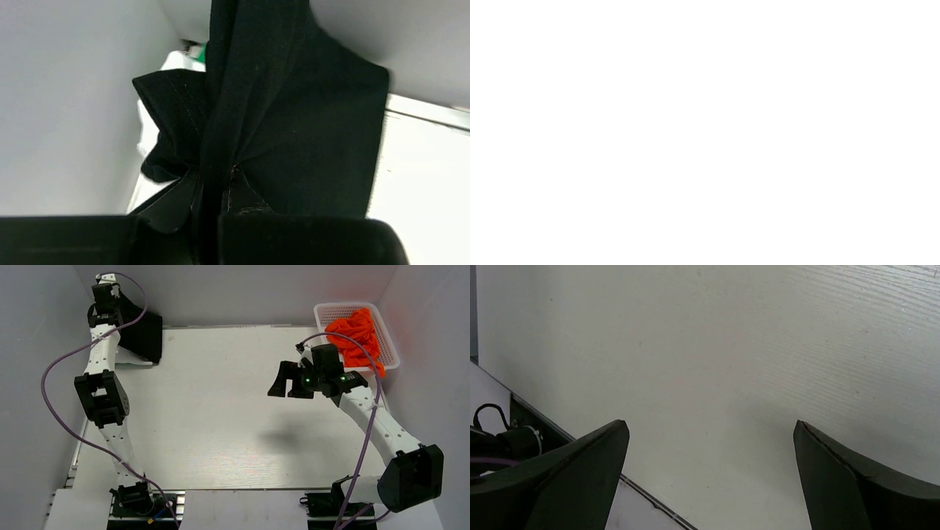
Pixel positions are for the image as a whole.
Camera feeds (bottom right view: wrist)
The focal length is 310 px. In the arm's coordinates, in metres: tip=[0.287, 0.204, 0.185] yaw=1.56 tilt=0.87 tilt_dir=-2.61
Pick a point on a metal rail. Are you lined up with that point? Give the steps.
Metal rail: pixel (676, 519)
Where the gripper would land if lowered vertically: (812, 385)
Offset right in the image ≈ -0.174 m
Offset up in the image ≈ -0.201 m
Image right, in the arm's axes = (cos(yaw), sin(yaw)) = (cos(1.56), sin(1.56)) = (0.011, 1.000)
Image up, in the arm's axes = (-sin(yaw), cos(yaw)) = (-1.000, 0.011)
Move = offset right × image right + offset up × image up = -0.174 × (0.011, 1.000) + (-0.201) × (-1.000, 0.011) = (0.199, -0.176) m
New position = tip + move = (0.287, 0.204) + (0.199, -0.176) = (0.486, 0.028) m
Length of the move = √(0.199² + (-0.176)²) = 0.266 m
Lined up (within 0.02 m)? 0.266 ≥ 0.02, so no
